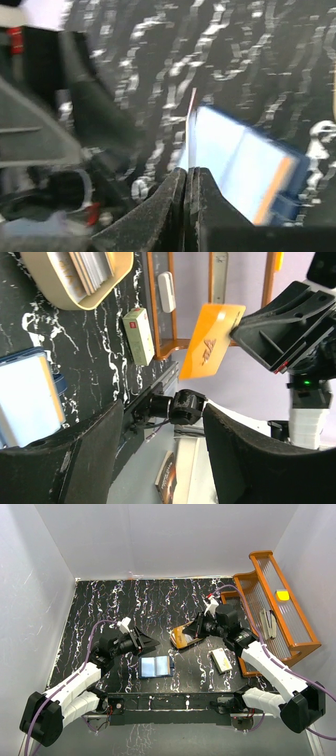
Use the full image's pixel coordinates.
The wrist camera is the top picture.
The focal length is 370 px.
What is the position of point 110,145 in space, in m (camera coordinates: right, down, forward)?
(-0.046, 0.016, 0.305)

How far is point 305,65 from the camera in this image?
13.53 inches

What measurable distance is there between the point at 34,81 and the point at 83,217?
1.138 feet

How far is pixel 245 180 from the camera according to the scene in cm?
36.1

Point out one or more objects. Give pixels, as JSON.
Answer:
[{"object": "card", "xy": [190, 123]}]

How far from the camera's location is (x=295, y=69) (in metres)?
0.351

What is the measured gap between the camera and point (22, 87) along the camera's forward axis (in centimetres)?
25.4

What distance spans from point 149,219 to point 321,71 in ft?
0.963

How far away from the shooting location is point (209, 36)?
44.1 cm

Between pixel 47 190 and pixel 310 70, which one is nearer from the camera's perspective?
pixel 310 70

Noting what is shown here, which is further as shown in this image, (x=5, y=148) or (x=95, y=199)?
(x=95, y=199)

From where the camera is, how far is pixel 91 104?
30.9 cm

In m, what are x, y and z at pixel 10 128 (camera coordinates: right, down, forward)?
(-0.102, 0.002, 0.252)

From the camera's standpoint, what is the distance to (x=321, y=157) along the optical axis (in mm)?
323

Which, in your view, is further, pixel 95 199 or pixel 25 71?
pixel 95 199

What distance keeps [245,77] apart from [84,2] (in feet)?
1.298

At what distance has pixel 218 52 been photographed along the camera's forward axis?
42.8 cm

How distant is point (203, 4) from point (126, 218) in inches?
15.92
